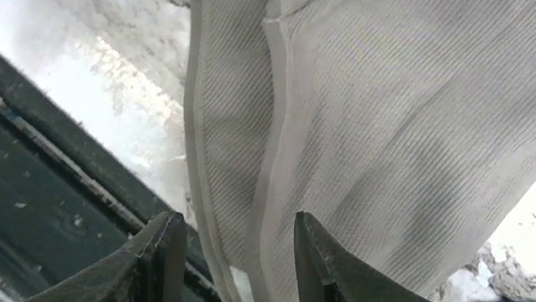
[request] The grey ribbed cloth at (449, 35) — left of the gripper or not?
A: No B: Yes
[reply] A
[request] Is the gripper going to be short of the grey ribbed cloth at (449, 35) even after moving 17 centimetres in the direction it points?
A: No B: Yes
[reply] A
